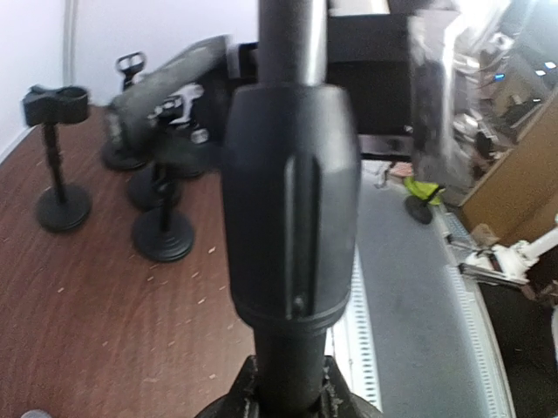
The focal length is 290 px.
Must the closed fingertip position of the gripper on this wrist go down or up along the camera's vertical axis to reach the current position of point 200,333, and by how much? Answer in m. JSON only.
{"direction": "down", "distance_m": 0.120}

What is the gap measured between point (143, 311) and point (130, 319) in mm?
24

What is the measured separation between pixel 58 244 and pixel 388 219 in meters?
0.775

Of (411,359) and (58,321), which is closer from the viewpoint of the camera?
(58,321)

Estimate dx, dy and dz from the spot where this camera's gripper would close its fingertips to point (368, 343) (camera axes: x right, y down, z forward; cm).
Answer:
(15.1, 18.1, 40.6)

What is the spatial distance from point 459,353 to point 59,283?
80.7cm

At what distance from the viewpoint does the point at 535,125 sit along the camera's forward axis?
2.019 metres

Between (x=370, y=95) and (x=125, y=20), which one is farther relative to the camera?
(x=125, y=20)

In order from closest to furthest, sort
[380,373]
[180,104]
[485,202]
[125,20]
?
[180,104] → [380,373] → [125,20] → [485,202]

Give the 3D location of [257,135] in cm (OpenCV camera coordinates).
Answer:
(-0.5, -1.4, 4.8)

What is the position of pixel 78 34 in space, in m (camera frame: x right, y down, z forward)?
(-0.562, -0.495, 0.546)

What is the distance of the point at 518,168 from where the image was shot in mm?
2208

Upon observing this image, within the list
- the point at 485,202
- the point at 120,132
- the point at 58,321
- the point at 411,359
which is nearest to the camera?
the point at 120,132

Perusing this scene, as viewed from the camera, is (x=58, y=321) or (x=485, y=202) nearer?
(x=58, y=321)

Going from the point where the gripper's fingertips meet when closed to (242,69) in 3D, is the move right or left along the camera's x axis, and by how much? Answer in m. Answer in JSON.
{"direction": "left", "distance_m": 0.022}

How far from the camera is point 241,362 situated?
15.71 inches

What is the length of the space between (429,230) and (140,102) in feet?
2.968

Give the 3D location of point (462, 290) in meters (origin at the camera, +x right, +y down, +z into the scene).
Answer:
(0.493, 0.203, 0.706)

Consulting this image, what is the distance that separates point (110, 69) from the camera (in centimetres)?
64.2

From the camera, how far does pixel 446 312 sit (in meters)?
0.627

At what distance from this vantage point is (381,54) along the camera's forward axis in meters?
0.097

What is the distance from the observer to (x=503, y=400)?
497mm

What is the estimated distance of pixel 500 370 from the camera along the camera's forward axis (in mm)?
557

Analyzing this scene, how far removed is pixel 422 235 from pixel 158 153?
0.840 metres

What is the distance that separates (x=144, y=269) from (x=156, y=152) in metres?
0.413

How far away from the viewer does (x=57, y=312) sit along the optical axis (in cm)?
32.8

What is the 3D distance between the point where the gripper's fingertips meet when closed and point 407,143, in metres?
0.103
